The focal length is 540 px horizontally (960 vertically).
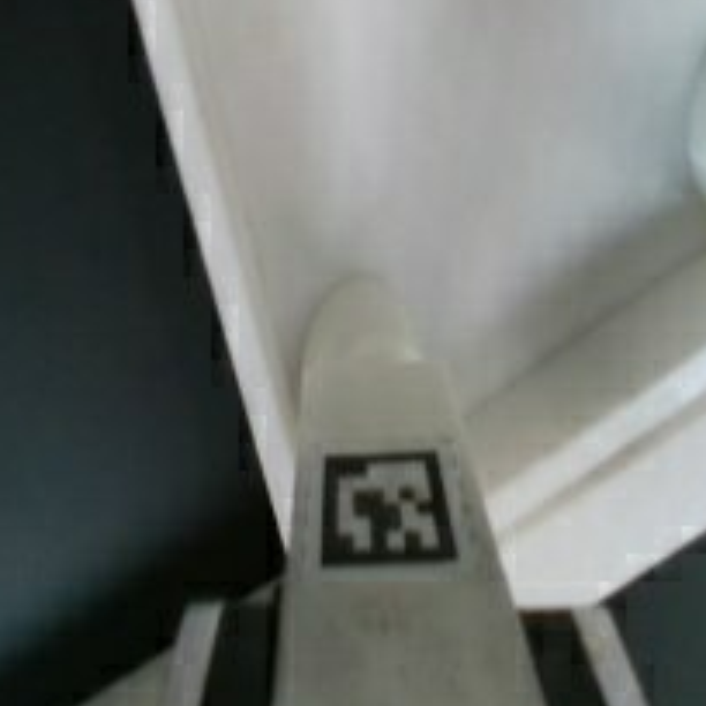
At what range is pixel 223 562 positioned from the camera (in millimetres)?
163

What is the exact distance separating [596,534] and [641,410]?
0.021m

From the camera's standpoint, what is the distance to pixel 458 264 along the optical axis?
0.152m

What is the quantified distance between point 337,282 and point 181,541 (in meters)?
0.063

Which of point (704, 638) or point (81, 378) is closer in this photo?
point (81, 378)

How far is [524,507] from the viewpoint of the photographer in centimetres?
14.0

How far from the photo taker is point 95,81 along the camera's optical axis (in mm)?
133

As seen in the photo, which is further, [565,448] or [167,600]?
[167,600]

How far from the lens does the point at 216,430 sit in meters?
0.155

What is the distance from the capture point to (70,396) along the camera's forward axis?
148mm

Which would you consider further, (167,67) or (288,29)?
(288,29)

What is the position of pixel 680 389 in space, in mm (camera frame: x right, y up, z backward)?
(82, -5, -138)

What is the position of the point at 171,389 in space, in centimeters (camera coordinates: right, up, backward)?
(-5.0, -0.6, -15.1)

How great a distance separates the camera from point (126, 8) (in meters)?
0.130

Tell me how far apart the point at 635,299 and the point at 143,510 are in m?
0.145

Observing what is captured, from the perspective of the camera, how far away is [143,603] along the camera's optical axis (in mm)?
163

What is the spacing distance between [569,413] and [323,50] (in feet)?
0.271
